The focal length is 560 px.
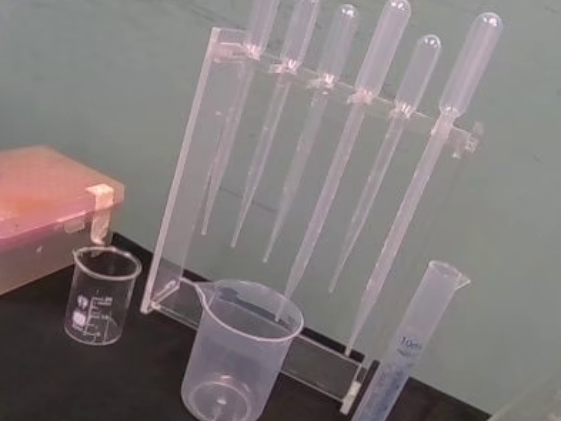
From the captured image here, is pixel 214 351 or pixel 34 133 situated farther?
pixel 34 133

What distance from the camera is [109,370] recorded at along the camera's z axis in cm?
31.7

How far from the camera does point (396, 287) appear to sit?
617 millimetres

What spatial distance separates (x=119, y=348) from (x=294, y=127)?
37.5 centimetres

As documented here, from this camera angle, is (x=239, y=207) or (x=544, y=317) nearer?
(x=544, y=317)

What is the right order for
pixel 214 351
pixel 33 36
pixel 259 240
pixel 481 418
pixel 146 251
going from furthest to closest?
1. pixel 33 36
2. pixel 259 240
3. pixel 146 251
4. pixel 481 418
5. pixel 214 351

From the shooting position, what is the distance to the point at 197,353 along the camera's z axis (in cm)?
29.8

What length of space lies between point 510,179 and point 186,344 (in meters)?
0.389

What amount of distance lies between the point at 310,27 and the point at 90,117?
495mm

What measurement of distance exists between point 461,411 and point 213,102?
272mm

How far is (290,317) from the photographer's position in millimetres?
329

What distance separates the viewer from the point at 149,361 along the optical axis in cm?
33.4

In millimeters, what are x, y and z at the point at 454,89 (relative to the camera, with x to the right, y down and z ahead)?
(95, -66, 313)

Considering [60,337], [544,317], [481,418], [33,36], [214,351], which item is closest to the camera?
[214,351]

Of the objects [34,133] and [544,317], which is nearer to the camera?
[544,317]

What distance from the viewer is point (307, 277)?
662 millimetres

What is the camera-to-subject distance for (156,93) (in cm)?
70.4

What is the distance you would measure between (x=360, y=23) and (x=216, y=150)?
320 millimetres

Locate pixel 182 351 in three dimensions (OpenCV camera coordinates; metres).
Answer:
(-0.063, 0.090, 0.352)

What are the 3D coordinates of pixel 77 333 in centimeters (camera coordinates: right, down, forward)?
(-12.0, 7.3, 32.9)

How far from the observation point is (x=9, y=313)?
1.095 feet

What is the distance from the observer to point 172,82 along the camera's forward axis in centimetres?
69.3

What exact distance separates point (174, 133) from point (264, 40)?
15.52 inches
